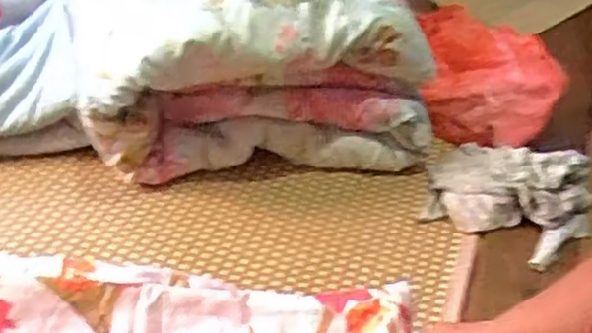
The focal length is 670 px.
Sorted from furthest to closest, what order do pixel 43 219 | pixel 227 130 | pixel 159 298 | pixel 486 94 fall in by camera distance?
pixel 486 94
pixel 227 130
pixel 43 219
pixel 159 298

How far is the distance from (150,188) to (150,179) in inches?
0.43

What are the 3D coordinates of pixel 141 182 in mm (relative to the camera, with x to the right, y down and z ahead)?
(-192, 20, 828)

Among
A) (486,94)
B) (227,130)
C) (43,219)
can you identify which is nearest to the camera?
(43,219)

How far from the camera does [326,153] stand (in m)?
0.873

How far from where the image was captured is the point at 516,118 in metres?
0.922

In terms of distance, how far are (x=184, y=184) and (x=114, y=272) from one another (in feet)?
0.662

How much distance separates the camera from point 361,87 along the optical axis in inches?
33.39

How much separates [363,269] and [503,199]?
0.622ft

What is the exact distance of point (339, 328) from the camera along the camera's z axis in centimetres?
64.3

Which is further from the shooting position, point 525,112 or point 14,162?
point 525,112

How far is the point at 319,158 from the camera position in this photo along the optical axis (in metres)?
0.876

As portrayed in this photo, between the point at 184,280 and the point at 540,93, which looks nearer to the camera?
the point at 184,280

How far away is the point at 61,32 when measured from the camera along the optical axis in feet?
2.746

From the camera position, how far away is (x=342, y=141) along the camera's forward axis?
872 millimetres

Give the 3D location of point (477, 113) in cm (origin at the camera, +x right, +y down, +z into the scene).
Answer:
(25.0, -7.4, 95.0)

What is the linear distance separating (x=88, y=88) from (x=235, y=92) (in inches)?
7.35

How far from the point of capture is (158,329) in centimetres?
62.5

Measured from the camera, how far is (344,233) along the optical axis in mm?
829

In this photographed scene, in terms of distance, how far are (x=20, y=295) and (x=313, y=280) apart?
31.7 cm

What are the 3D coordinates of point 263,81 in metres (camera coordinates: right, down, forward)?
(-0.039, -0.103, 0.804)

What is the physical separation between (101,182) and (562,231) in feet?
1.820
